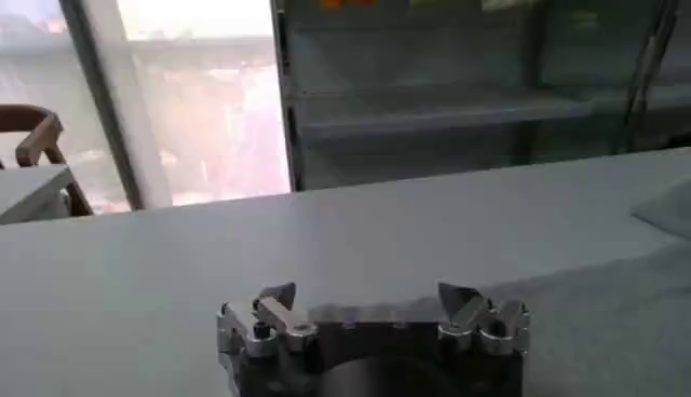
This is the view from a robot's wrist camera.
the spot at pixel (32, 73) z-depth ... 1325 mm
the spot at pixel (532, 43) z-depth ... 1310 mm
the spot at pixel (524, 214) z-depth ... 372 mm
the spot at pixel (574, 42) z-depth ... 1147 mm
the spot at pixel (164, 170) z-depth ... 1527 mm
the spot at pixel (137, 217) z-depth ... 394 mm
